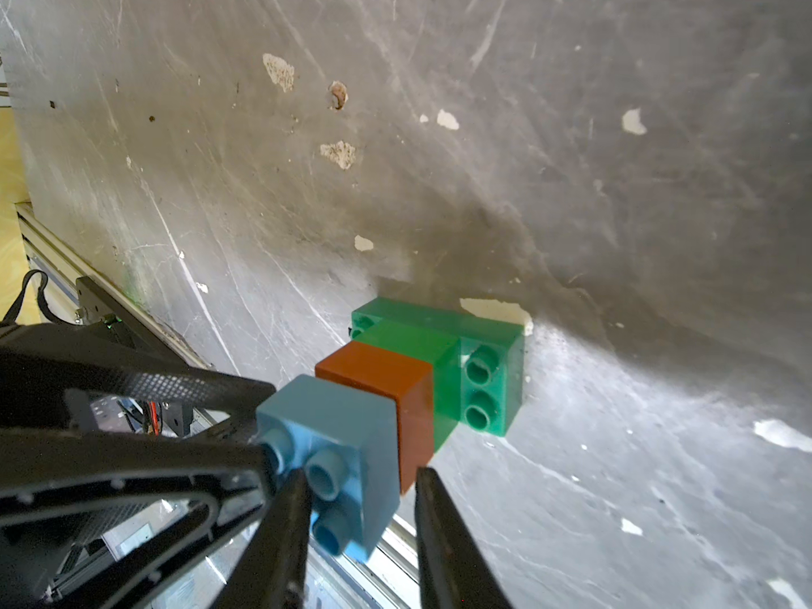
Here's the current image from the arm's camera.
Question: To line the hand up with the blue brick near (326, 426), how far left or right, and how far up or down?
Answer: Left: 0.8 cm, up: 1.3 cm.

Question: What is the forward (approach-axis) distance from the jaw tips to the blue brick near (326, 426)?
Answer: Approximately 0.6 cm.

